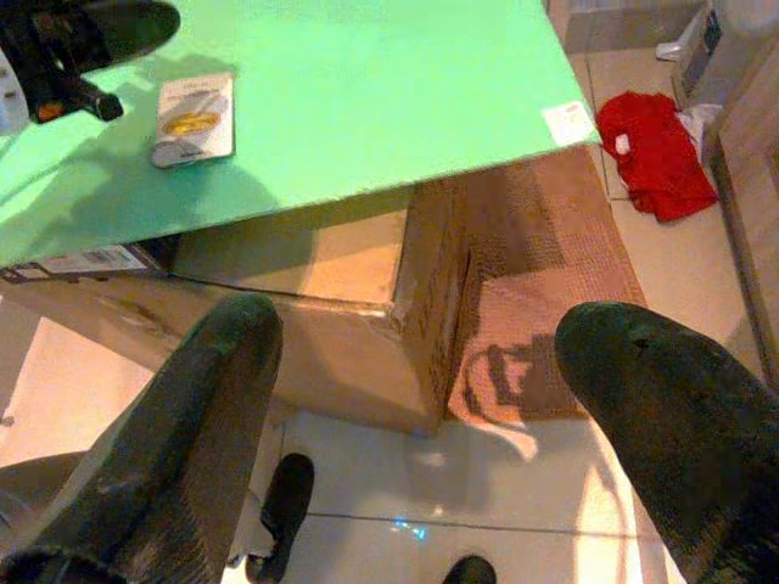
[request] distance from camera to the red cloth, in centimetres? Just the number.
[reply] 79.1
[request] Quick check: width of the white tag at (569,122), in centimetres? Just the number.
[reply] 2.3
